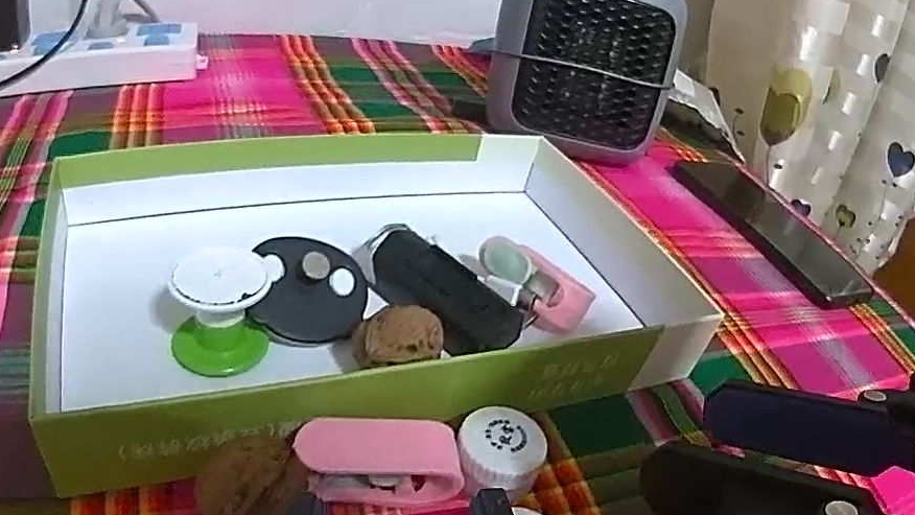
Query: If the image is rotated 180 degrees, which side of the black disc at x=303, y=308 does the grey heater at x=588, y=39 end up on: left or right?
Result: left
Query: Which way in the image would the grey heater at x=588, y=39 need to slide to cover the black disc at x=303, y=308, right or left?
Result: left
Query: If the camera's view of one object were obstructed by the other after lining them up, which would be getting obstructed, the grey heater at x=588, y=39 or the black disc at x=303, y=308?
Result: the grey heater
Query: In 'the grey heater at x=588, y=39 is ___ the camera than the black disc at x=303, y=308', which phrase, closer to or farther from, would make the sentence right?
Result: farther from
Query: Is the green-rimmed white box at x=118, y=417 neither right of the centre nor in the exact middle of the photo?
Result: yes
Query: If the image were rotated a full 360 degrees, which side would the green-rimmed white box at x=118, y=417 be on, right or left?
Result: left
